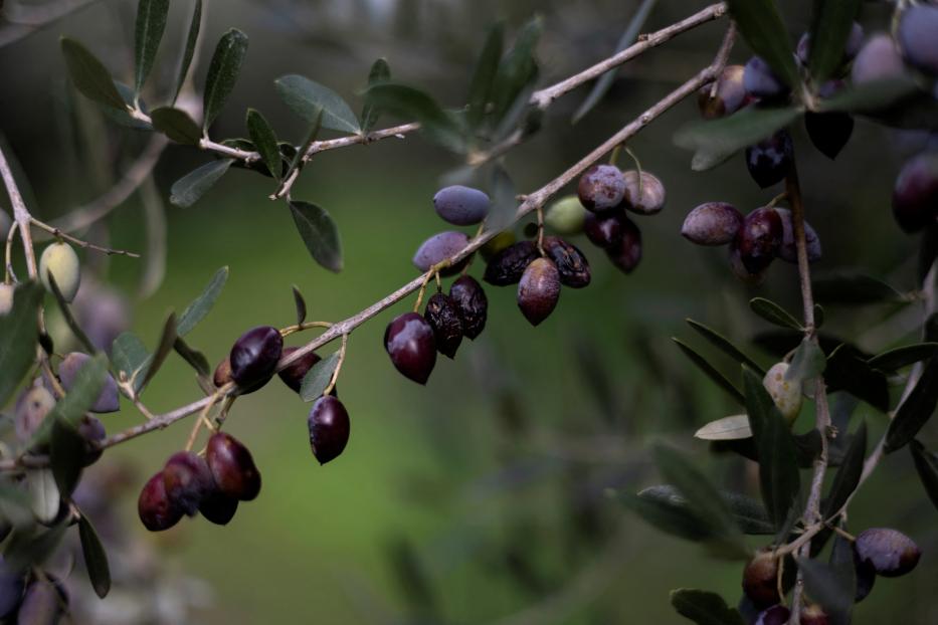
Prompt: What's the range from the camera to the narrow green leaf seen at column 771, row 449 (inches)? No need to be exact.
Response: 16

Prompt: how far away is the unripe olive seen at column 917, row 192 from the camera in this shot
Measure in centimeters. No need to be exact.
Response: 41

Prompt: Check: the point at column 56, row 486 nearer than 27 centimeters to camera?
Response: no

